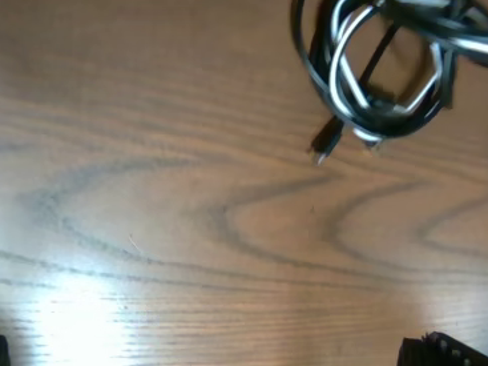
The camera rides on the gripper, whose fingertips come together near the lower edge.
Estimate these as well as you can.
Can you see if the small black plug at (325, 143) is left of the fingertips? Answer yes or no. no
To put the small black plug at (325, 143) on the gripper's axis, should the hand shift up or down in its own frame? down
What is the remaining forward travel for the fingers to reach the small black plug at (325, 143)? 0.229 m
